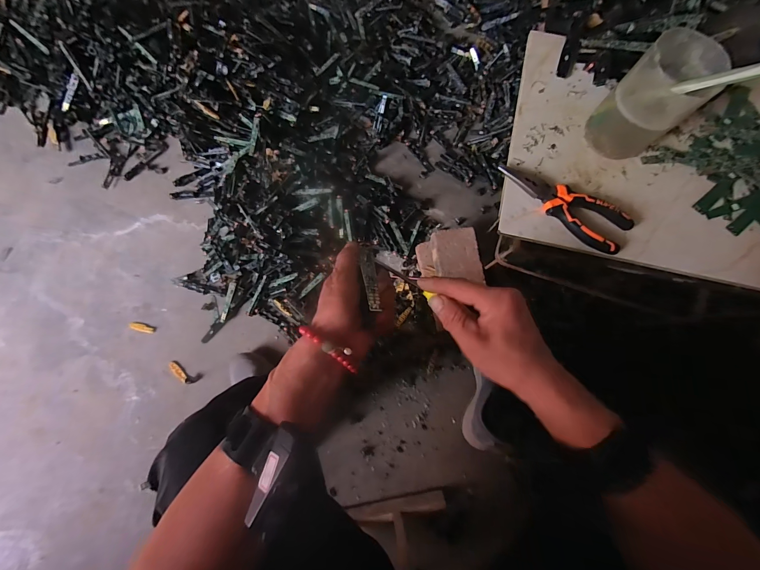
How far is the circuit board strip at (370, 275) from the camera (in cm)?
29.7
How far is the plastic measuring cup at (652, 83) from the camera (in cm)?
35.4
